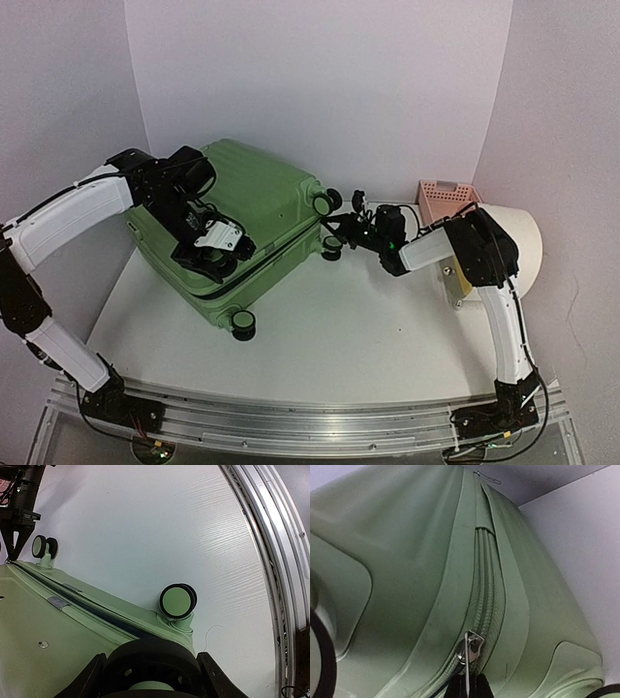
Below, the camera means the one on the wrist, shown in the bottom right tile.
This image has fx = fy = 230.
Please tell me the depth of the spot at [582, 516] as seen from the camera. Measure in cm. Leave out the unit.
25.6

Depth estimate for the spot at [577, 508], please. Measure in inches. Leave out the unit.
10.7

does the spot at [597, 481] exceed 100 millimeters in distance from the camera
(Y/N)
Y

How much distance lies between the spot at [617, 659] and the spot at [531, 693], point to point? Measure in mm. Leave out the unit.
74

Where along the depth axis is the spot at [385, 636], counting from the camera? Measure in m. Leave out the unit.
0.104

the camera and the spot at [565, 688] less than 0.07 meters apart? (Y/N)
N

